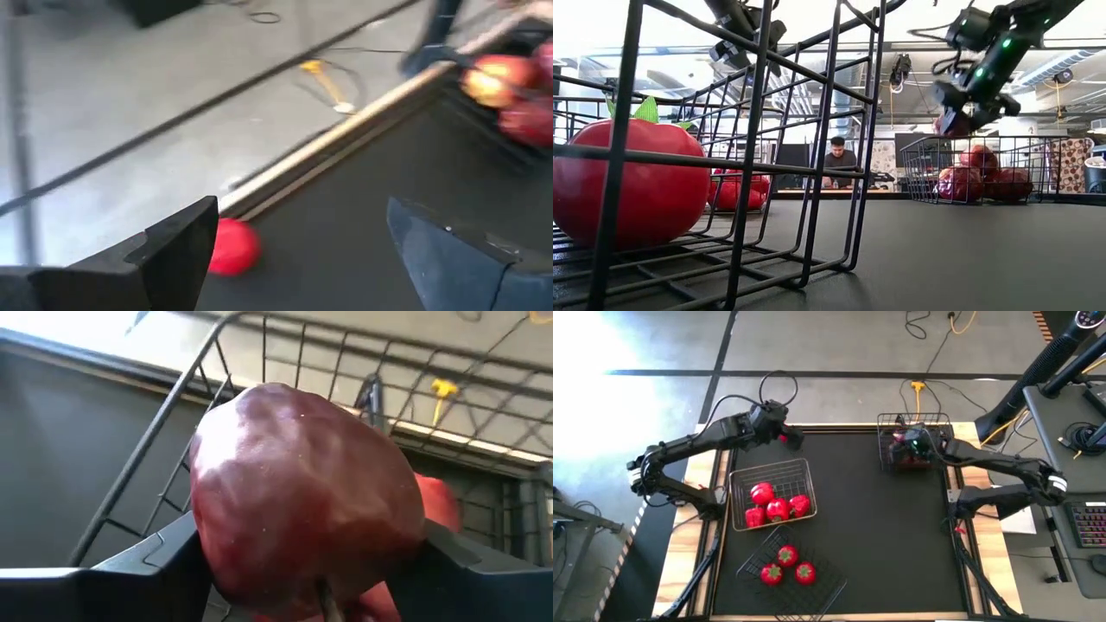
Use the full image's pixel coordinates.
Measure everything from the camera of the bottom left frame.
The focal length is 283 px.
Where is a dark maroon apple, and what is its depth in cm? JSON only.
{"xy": [302, 501], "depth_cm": 6.0}
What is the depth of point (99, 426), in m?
0.308
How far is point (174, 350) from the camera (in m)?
0.358
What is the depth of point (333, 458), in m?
0.065
